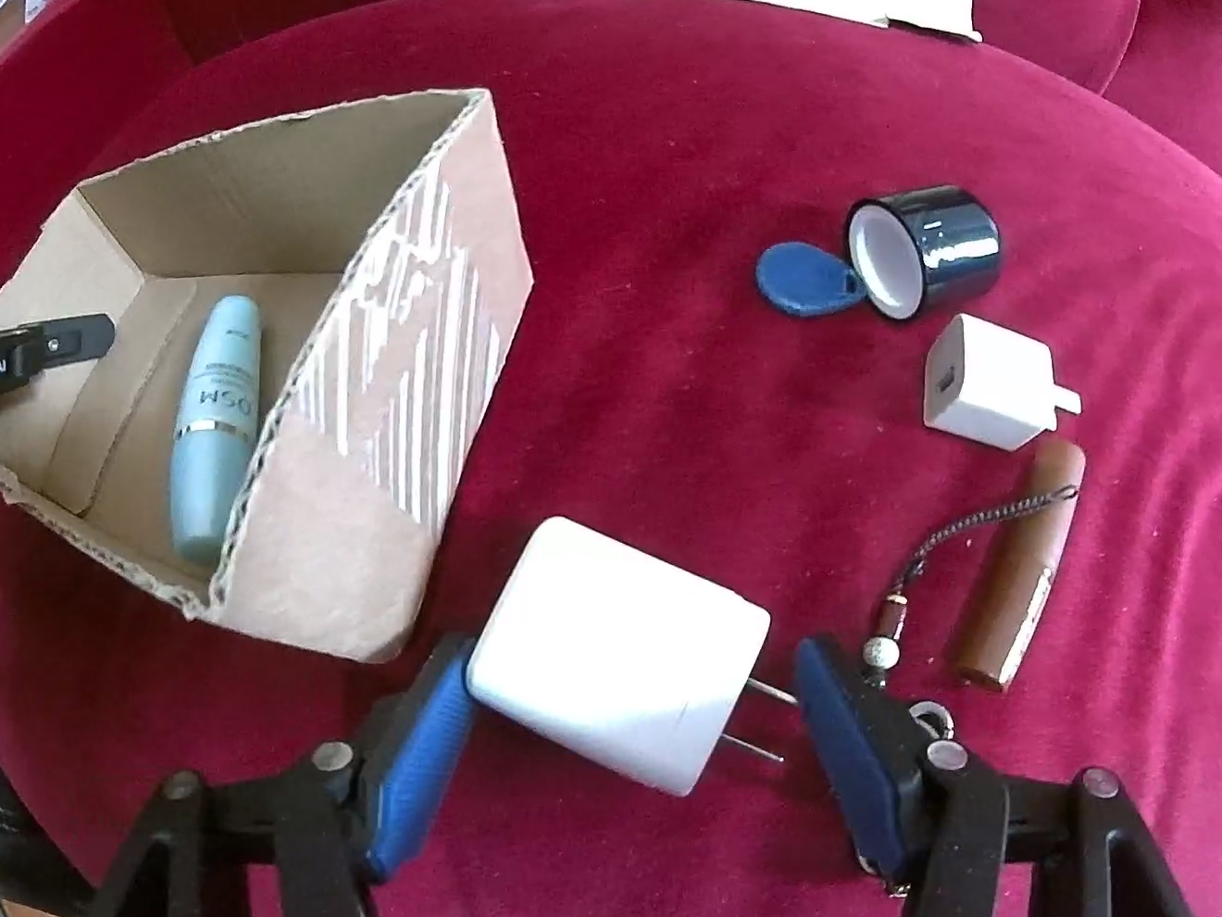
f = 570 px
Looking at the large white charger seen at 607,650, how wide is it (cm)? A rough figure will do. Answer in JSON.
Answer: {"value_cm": 5}
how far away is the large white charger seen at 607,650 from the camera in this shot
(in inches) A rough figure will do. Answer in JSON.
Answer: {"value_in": 4}
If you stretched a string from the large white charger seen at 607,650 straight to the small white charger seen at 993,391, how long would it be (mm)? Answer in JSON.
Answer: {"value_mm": 111}
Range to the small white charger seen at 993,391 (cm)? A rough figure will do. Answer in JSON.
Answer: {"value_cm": 12}
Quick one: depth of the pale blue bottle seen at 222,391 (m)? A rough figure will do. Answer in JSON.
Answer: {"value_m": 0.12}
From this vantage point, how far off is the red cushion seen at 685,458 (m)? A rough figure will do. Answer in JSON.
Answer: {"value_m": 0.15}
